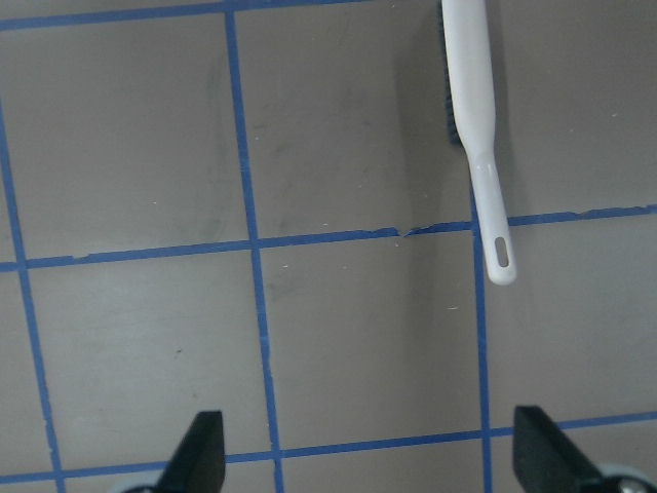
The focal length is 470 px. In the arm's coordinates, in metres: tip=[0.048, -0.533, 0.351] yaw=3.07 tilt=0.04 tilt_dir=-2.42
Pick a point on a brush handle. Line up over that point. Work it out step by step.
Brush handle: pixel (464, 15)
Spot straight below the gripper: (334, 278)
Offset right in the image ≈ 0.120 m
Offset up in the image ≈ 0.248 m
Image right, in the arm's axes = (cos(yaw), sin(yaw)) = (cos(3.07), sin(3.07)) = (-0.997, 0.072)
Image up, in the arm's axes = (-sin(yaw), cos(yaw)) = (-0.072, -0.997)
Move = offset right × image right + offset up × image up = 0.120 × (-0.997, 0.072) + 0.248 × (-0.072, -0.997) = (-0.137, -0.239) m
Target = tip + move = (0.048, -0.533) + (-0.137, -0.239) = (-0.089, -0.772) m
Length of the move = √((-0.137)² + (-0.239)²) = 0.275 m
Lined up before moving (within 0.02 m)? 0.275 ≥ 0.02, so no
